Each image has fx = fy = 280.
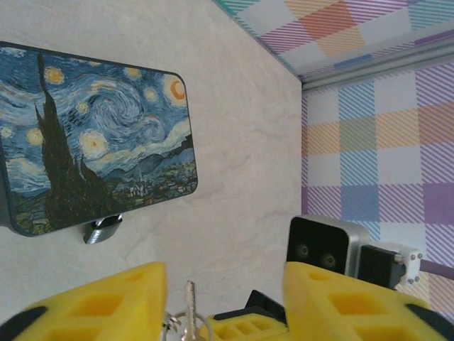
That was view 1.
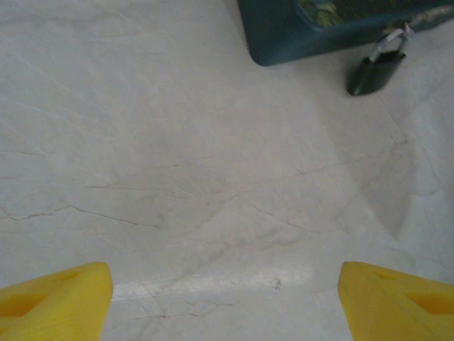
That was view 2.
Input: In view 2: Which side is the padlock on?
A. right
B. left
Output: A
